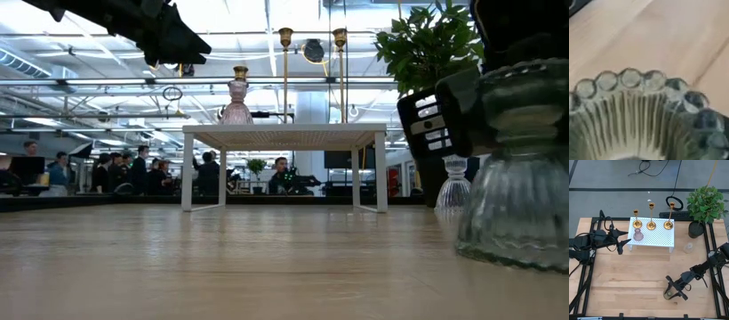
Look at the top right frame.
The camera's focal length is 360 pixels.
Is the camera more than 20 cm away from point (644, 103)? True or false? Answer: false
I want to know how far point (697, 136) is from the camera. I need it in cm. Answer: 7.8
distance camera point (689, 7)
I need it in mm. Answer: 278
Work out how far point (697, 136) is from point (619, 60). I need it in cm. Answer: 15.8
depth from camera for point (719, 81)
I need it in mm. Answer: 218
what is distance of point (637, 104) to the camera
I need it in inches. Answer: 3.3
